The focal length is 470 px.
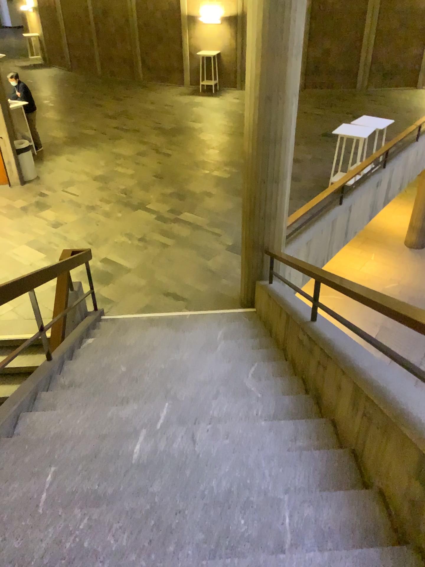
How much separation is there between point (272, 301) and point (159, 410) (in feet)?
5.97

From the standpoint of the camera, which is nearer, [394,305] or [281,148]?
[394,305]

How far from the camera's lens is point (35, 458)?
2520 mm

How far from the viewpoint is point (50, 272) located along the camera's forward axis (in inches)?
139

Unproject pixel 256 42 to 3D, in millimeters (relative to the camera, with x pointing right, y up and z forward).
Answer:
(419, 2181, 4355)

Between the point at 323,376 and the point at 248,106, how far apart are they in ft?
9.70

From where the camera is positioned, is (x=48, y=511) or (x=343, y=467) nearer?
(x=48, y=511)

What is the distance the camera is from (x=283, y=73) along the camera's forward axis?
14.7 feet

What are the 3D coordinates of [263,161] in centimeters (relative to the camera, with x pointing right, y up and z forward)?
(54, 120, 486)

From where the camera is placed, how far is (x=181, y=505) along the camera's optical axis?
6.80 feet

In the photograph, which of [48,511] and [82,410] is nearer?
[48,511]

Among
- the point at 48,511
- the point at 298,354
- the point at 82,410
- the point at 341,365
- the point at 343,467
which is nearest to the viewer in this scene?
the point at 48,511

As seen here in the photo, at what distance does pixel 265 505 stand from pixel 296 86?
3888 millimetres

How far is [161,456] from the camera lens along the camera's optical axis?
8.14 feet

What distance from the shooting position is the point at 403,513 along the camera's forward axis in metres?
1.82

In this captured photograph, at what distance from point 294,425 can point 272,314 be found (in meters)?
1.79

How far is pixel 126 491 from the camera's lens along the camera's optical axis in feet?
7.17

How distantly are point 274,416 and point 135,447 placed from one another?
2.95 ft

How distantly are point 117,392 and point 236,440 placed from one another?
1.14 metres

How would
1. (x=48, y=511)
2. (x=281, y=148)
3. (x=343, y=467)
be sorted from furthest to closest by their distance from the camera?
(x=281, y=148), (x=343, y=467), (x=48, y=511)

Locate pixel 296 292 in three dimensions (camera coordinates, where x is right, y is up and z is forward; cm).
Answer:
(76, -13, 422)

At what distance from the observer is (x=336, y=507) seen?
2.01 meters

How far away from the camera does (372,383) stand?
2.19 metres
